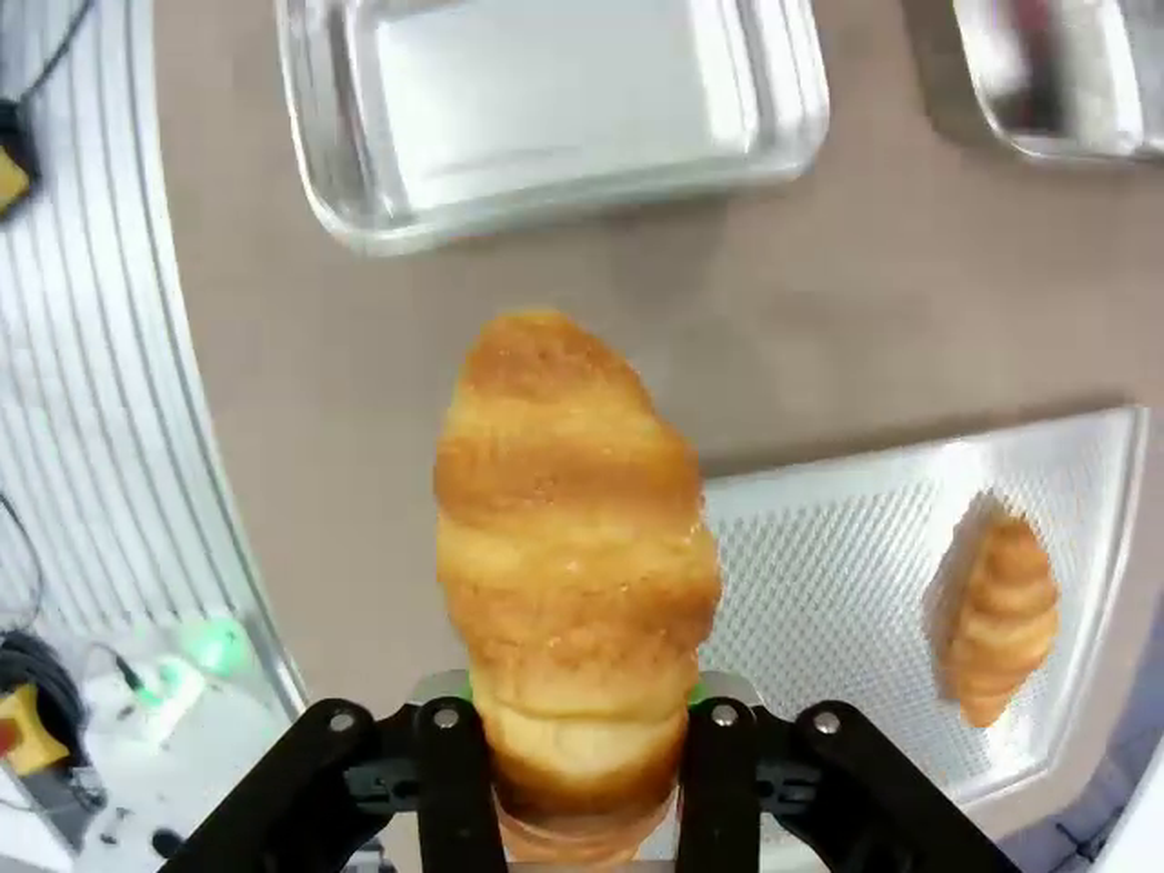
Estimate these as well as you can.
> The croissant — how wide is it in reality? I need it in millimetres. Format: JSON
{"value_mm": 43}
